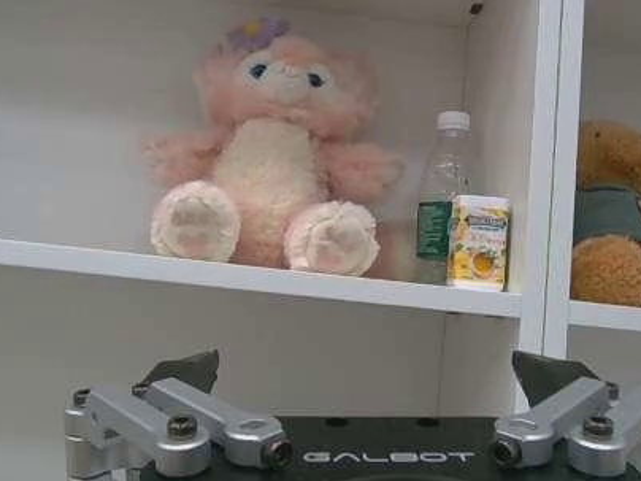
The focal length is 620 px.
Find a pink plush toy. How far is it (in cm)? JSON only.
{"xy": [272, 183], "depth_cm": 56.3}
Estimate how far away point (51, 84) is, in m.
0.71
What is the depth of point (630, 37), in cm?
72.6
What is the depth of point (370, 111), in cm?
65.2
